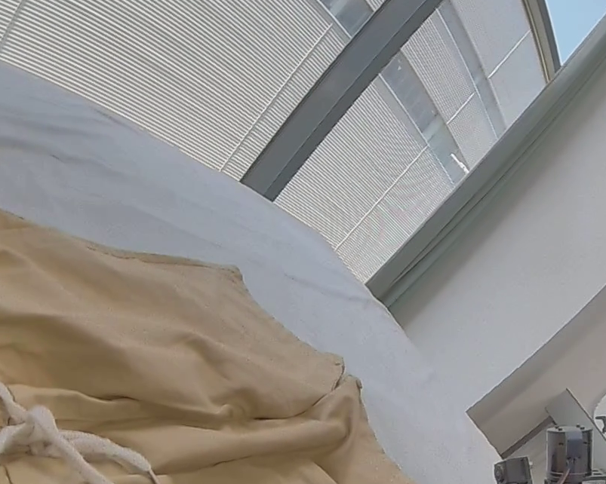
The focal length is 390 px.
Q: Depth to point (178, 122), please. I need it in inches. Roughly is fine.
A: 52
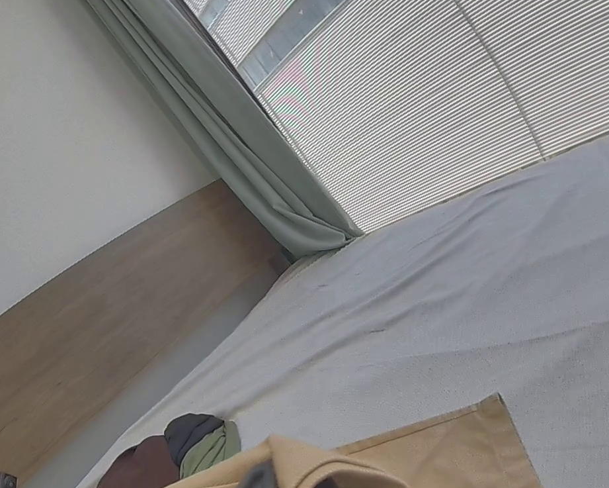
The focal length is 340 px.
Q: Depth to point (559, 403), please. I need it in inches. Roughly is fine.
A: 10
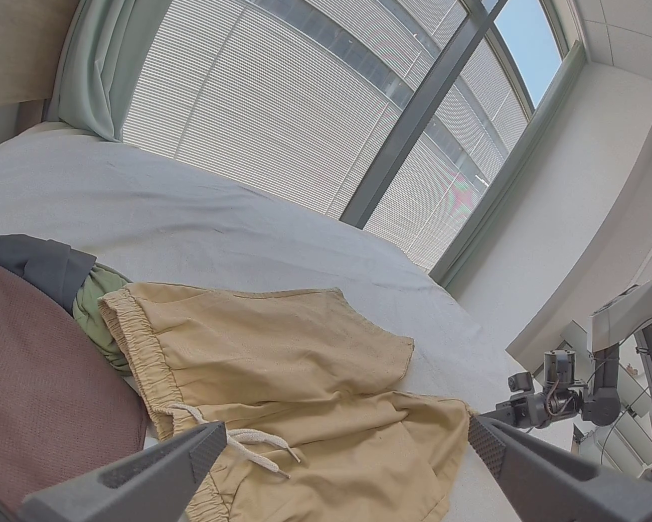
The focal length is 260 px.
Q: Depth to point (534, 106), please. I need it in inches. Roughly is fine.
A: 64
